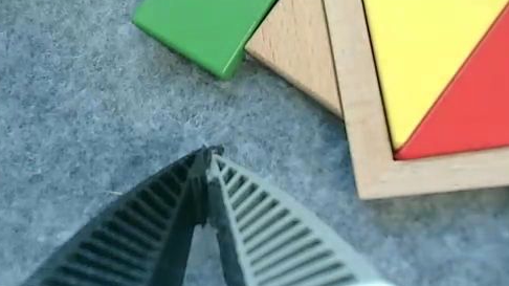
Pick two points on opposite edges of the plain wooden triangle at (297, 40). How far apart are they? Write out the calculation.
Physical span ≈ 2.3 cm
Opposite edges: (247, 50), (328, 35)
Span in pixels = √((328 − 247)² + (50 − 35)²) = 82 px
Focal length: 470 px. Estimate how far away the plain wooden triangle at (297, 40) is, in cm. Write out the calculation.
Depth = focal length × physical span / span in pixels = 470 × 2.3 / 82 = 13.2 cm
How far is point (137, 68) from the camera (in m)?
0.15
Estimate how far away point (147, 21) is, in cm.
14.4
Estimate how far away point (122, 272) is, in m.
0.09
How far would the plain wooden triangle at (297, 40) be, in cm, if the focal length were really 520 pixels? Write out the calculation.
Depth = focal length × physical span / span in pixels = 520 × 2.3 / 82 = 14.6 cm
